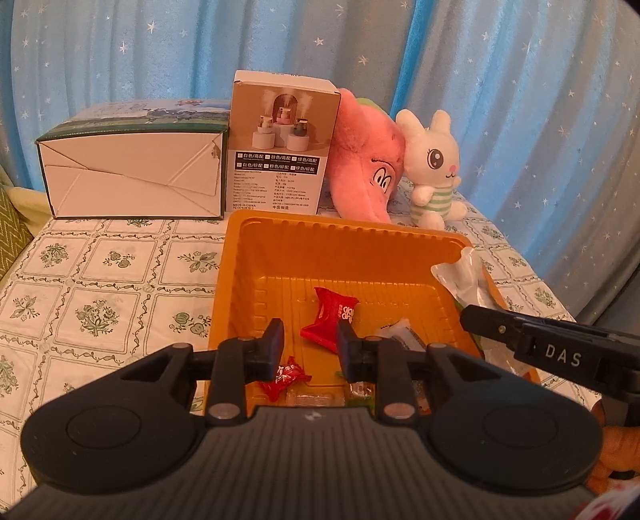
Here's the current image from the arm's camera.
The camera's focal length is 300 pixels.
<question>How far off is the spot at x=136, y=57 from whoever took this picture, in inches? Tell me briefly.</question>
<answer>From the viewpoint of this photo, the spot at x=136, y=57 is 19.6 in away.</answer>
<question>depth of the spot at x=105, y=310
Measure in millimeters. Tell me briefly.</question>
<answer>Measured from the camera, the spot at x=105, y=310 is 242 mm away.</answer>
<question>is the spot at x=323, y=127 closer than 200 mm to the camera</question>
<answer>Nope.</answer>
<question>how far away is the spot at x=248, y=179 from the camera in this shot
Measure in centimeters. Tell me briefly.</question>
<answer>The spot at x=248, y=179 is at a depth of 38.5 cm.</answer>
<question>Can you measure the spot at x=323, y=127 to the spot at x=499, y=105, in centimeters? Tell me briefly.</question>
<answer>Between the spot at x=323, y=127 and the spot at x=499, y=105, the distance is 53.7 cm.</answer>
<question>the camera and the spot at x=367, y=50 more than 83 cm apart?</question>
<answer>Nope.</answer>
